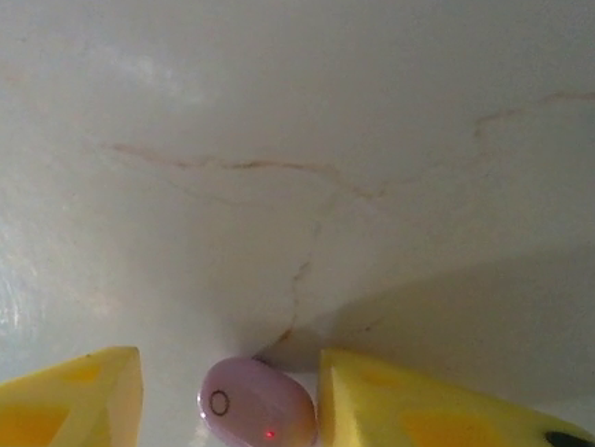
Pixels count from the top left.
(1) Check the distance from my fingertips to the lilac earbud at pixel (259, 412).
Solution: 0.8 centimetres
